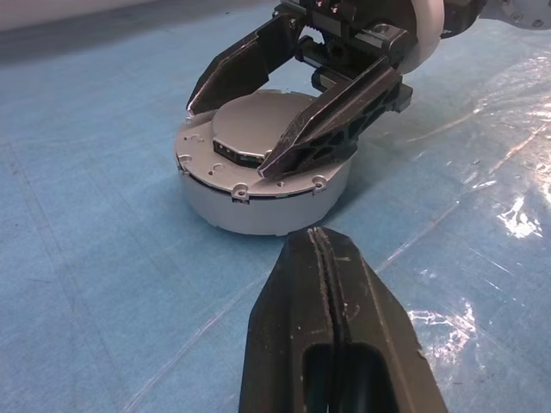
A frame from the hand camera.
From this vantage point, how far off is the spot at pixel (546, 306)?
Answer: Roughly 14.0 cm from the viewpoint.
What's the distance to the housing at (257, 206) from the camera position?
Answer: Roughly 15.0 cm from the viewpoint.
What is the depth value of the spot at pixel (452, 194)?
Answer: I'd estimate 19.3 cm.
Which has the larger distance to the camera, the spot at pixel (393, 234) or the spot at pixel (450, 334)?
Answer: The spot at pixel (393, 234).
What depth does the camera see the spot at pixel (116, 131) at?
Answer: It's roughly 25.9 cm from the lens.
checking depth order, the spot at pixel (286, 26) or the spot at pixel (492, 59) nearer the camera?
Answer: The spot at pixel (286, 26) is in front.
Between the housing at (257, 206) and the spot at pixel (450, 334), what's the distance?
Answer: It's about 9.4 cm.
